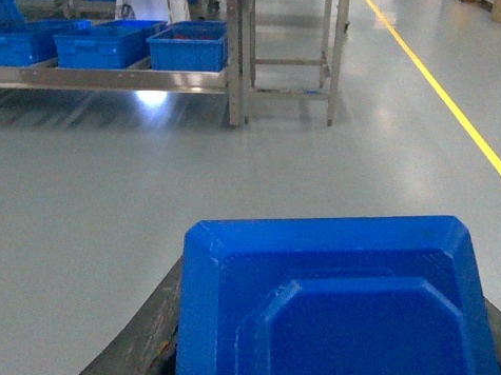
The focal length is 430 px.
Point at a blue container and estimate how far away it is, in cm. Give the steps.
Location: (349, 308)
Edge pixels: (180, 308), (484, 308)
Size in pixels = 484 - 180 = 304 px
Real size ≈ 4.7 cm
Depth = focal length · real size / size in pixels = 430 · 4.7 / 304 = 6.6 cm
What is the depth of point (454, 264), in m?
0.065
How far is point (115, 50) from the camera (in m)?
1.999
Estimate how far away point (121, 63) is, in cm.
203.1
